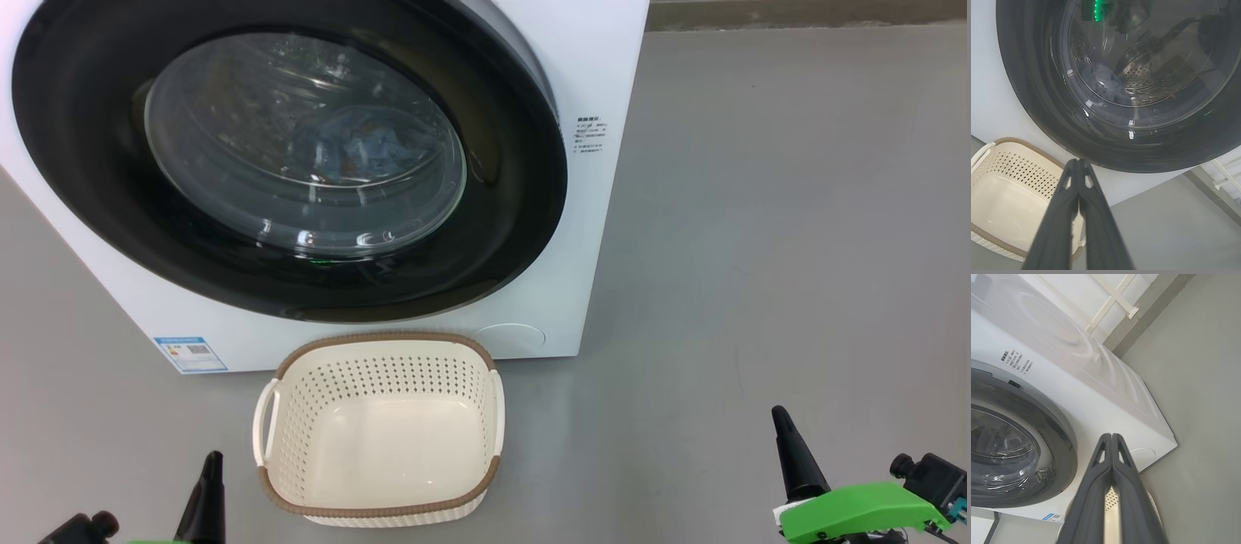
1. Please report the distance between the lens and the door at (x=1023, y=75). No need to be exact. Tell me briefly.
Depth: 12 in.
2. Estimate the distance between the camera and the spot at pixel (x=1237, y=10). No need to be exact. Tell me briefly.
10 in, roughly.
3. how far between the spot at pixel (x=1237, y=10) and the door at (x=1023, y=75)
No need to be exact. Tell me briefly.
13 in or so.
